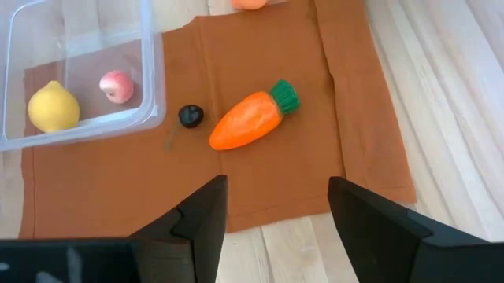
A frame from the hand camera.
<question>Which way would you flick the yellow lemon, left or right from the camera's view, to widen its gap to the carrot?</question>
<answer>left</answer>
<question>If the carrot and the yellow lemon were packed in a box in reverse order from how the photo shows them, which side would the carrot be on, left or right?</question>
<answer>left</answer>
